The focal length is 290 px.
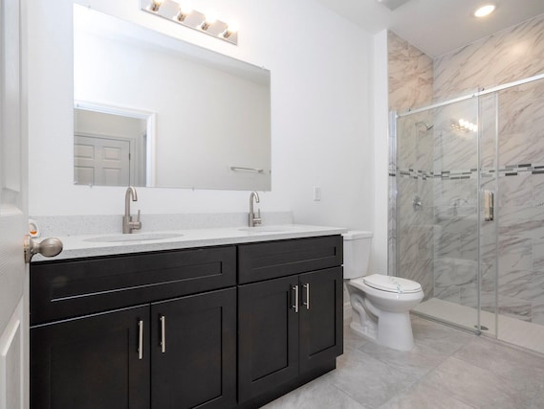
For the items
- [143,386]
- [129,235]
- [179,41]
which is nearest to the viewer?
[143,386]

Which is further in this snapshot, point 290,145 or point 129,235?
point 290,145

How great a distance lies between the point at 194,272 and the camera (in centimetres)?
120

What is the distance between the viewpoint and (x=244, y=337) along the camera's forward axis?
4.34ft

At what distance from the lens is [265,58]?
2083 millimetres

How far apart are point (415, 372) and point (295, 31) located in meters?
2.46

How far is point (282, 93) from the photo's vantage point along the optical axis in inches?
85.2

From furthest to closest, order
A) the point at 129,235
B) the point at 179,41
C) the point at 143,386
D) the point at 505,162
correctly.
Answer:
the point at 505,162
the point at 179,41
the point at 129,235
the point at 143,386

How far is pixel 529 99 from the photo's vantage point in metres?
2.56

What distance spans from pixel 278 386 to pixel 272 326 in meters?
0.34

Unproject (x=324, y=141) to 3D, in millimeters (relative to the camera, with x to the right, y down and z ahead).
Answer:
(431, -520, 2434)

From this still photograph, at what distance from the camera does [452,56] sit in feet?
10.3

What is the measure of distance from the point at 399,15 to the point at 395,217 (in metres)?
1.77

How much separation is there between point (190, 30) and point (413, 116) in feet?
6.82

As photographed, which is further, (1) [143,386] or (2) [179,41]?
(2) [179,41]

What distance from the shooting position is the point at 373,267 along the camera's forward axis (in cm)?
277

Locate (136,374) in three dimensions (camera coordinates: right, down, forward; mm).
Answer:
(-493, 617, 1061)

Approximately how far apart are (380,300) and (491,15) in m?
2.60

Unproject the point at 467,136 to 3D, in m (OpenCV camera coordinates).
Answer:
(1.68, -0.58, 2.57)

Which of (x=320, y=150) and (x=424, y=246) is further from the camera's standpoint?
(x=424, y=246)

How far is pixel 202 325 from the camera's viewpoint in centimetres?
121

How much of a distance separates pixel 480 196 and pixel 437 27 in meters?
1.59

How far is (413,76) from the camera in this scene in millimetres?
3052
